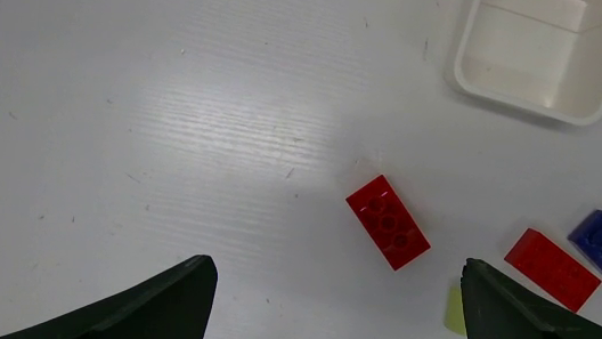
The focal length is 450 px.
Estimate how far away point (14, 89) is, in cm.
31.8
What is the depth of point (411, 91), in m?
0.325
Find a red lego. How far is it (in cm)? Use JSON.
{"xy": [377, 207], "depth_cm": 31.7}
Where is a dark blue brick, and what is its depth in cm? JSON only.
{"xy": [601, 239], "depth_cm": 33.6}
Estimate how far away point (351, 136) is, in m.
0.329
